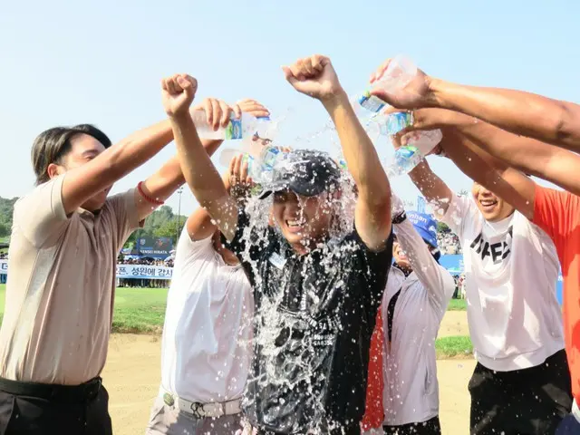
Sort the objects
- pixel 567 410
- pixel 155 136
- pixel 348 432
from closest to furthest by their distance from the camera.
pixel 348 432
pixel 155 136
pixel 567 410

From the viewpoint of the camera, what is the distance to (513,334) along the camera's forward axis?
10.5 ft

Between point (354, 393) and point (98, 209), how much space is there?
5.21ft

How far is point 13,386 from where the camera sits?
2580 mm

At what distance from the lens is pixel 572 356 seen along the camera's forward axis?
2.33m

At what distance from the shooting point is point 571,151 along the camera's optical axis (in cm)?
205

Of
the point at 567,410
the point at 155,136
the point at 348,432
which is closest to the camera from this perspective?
the point at 348,432

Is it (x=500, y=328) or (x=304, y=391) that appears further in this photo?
(x=500, y=328)

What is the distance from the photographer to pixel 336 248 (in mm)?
2377

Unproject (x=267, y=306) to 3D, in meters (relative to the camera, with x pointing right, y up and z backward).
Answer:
(-0.09, -0.37, -2.46)

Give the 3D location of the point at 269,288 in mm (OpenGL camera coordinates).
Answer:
(-86, -299, -2479)

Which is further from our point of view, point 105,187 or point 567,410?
point 567,410

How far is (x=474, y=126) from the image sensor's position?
242 centimetres

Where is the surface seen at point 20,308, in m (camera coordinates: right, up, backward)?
(-1.20, -0.40, -2.62)

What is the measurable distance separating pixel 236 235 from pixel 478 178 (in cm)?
119

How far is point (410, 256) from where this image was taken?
10.4 feet

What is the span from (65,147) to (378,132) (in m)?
1.60

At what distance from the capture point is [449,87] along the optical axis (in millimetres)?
2084

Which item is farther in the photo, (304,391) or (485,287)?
(485,287)

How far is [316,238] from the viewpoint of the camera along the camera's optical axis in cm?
248

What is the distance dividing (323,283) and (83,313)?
1.15m

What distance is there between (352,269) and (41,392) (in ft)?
4.89

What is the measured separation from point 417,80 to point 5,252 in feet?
119
